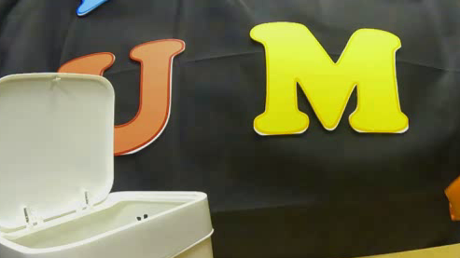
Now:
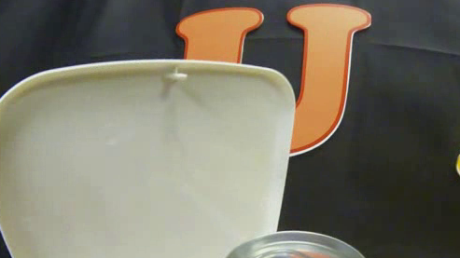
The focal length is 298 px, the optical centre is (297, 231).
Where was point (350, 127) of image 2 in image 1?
[176, 121]
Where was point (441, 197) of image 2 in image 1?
[251, 154]
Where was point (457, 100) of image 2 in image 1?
[246, 84]
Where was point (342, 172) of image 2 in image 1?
[175, 152]
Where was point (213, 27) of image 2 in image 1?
[84, 70]
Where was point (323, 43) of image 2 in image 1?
[153, 69]
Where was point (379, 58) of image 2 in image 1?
[191, 70]
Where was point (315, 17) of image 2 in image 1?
[148, 51]
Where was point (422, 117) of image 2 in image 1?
[222, 102]
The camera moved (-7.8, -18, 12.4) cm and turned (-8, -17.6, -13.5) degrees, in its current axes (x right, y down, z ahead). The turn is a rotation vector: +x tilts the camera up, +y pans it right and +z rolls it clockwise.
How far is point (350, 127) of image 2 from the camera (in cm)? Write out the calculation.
Same point in image 1: (176, 121)
Lens distortion: too large to triangulate
Estimated depth ≈ 36.4 cm
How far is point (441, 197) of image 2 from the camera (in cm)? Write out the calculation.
Same point in image 1: (251, 154)
Lens distortion: too large to triangulate
Estimated depth ≈ 37.6 cm
